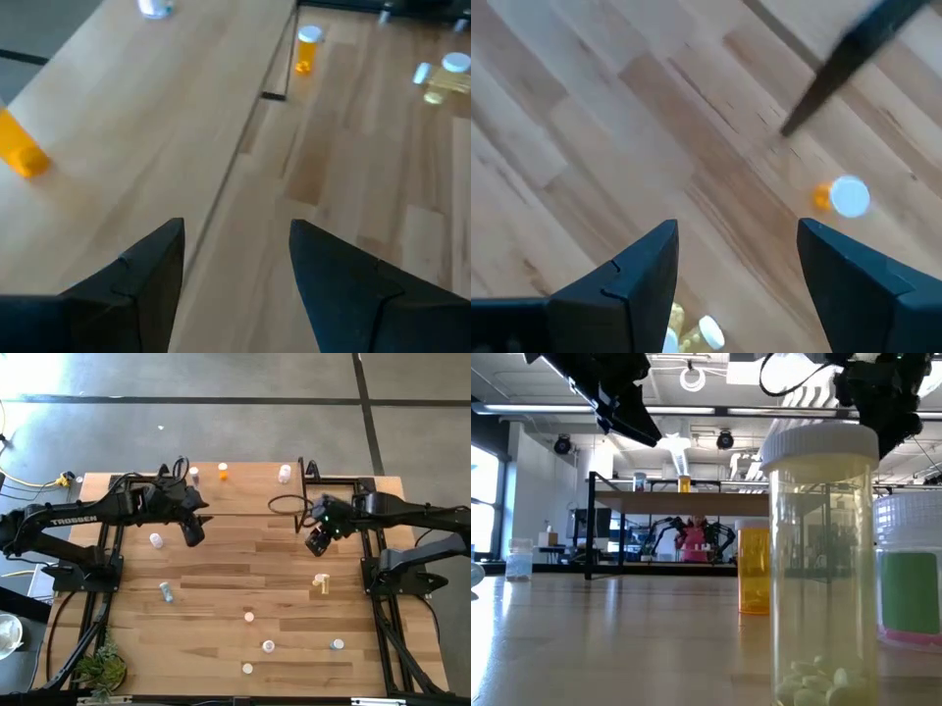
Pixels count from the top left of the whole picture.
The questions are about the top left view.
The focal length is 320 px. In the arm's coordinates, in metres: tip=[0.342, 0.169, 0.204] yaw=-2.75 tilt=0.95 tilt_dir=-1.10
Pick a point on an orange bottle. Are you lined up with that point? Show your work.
Orange bottle: pixel (1, 137)
Where the gripper would land if lowered vertically: (253, 333)
Offset right in the image ~ -0.144 m
Offset up in the image ~ 0.083 m
Image right, in the arm's axes = (cos(yaw), sin(yaw)) = (cos(-2.75), sin(-2.75)) = (-0.924, -0.382)
Image up, in the arm's axes = (-sin(yaw), cos(yaw)) = (0.382, -0.924)
Move = offset right * image right + offset up * image up = -0.144 * (-0.924, -0.382) + 0.083 * (0.382, -0.924) = (0.165, -0.022) m
Goal = tip + move = (0.342, 0.169) + (0.165, -0.022) = (0.507, 0.147) m
Length of the move = sqrt(0.165**2 + (-0.022)**2) = 0.166 m
Lined up (within 0.02 m)? 0.166 >= 0.02, so no
